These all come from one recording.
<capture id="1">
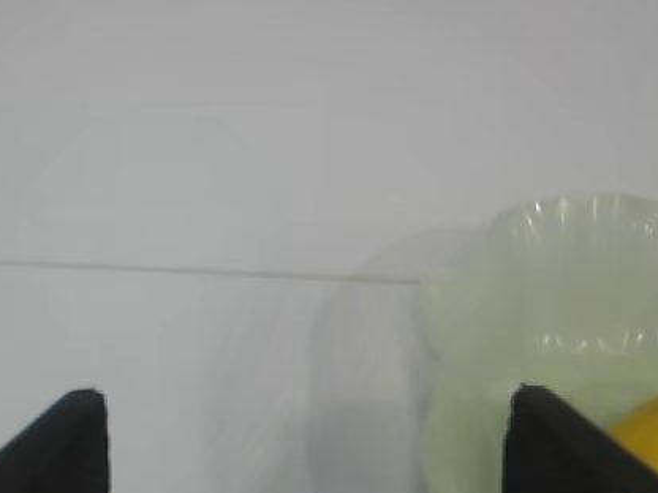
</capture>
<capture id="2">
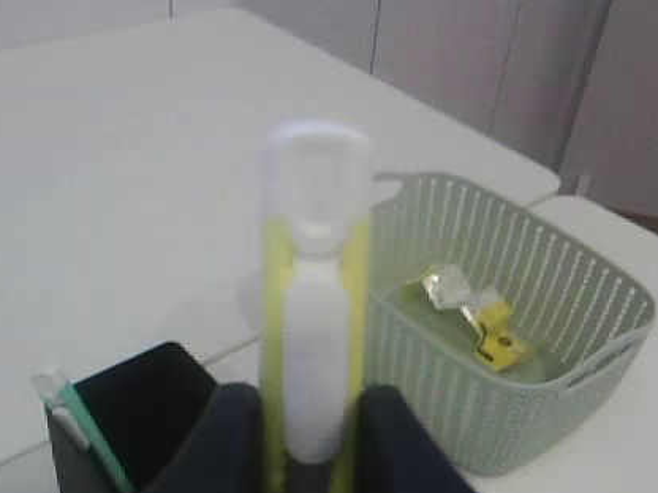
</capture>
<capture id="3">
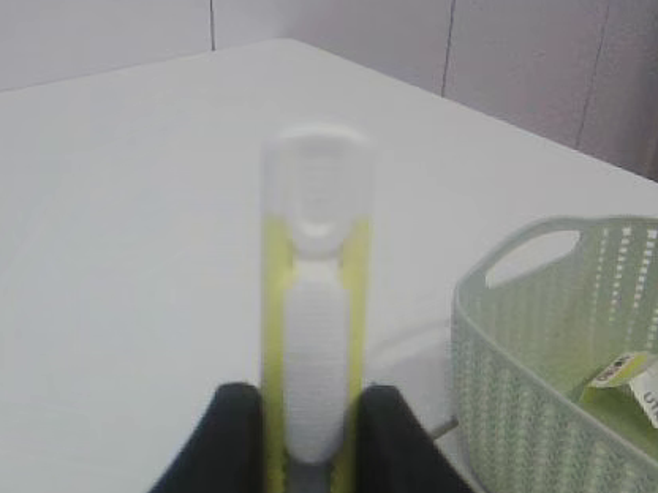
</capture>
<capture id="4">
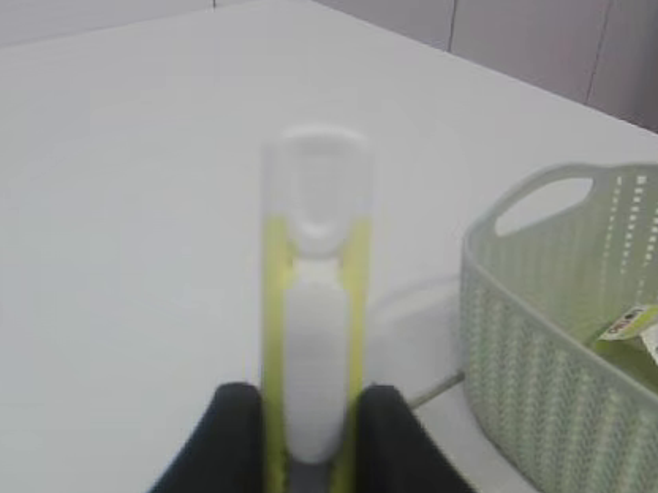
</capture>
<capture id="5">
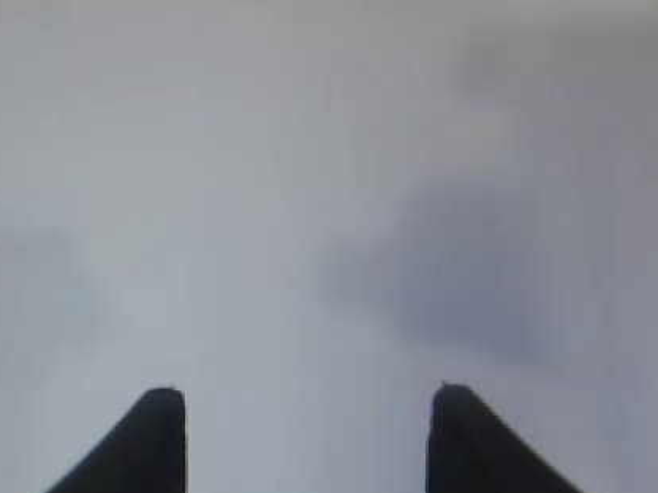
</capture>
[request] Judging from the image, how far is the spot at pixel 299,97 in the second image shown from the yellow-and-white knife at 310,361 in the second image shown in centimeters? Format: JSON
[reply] {"estimate_cm": 83.3}
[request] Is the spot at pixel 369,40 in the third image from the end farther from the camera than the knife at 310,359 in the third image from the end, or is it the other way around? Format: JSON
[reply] {"estimate": "spot at pixel 369,40 in the third image from the end"}
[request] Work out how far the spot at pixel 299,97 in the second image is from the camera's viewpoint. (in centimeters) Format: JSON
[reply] {"estimate_cm": 91.3}
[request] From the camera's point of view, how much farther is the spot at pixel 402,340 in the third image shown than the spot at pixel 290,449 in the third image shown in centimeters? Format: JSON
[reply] {"estimate_cm": 35.3}
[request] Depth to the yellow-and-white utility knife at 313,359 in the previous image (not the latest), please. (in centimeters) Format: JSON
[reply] {"estimate_cm": 10.4}
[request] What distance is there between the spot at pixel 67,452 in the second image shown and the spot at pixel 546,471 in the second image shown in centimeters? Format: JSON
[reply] {"estimate_cm": 29.3}
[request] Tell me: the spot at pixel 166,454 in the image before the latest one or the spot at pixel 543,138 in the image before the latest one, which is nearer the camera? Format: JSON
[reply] {"estimate": "spot at pixel 166,454 in the image before the latest one"}
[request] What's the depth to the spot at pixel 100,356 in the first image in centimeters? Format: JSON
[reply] {"estimate_cm": 30.7}
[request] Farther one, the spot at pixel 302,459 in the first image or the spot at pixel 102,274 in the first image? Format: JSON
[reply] {"estimate": "spot at pixel 102,274 in the first image"}
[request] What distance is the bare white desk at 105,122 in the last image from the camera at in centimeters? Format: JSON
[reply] {"estimate_cm": 31.5}
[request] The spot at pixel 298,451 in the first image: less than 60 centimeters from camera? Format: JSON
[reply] {"estimate": true}
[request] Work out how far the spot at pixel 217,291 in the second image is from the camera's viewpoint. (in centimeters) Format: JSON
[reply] {"estimate_cm": 61.4}
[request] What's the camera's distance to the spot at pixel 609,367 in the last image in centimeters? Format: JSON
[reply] {"estimate_cm": 30.9}
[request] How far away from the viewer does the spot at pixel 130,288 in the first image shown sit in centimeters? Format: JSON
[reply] {"estimate_cm": 33.4}
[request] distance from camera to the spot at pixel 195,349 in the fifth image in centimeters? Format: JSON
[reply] {"estimate_cm": 29.8}
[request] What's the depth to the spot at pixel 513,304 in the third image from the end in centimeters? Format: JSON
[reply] {"estimate_cm": 38.0}
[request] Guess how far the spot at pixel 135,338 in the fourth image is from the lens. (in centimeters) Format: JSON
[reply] {"estimate_cm": 41.0}
